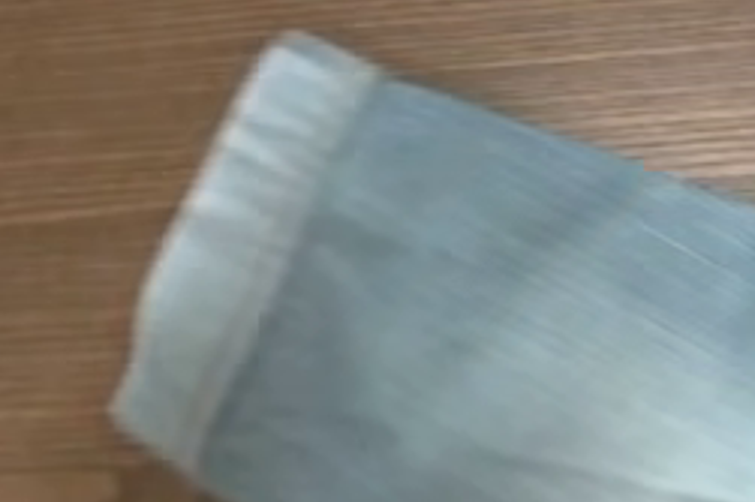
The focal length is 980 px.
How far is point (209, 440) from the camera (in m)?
0.337
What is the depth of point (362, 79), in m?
0.339
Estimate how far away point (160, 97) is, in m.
0.340
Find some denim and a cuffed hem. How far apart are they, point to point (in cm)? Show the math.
Denim: pixel (648, 461), depth ≈ 33.4 cm
Cuffed hem: pixel (227, 251), depth ≈ 33.8 cm
Difference in the image plane ≈ 16.2 cm
Depth difference = 33.8 − 33.4 = 0.4 cm
Straight-line distance = √(difference in the image plane² + depth difference²) = √(16.2² + 0.4²) = 16.2 cm
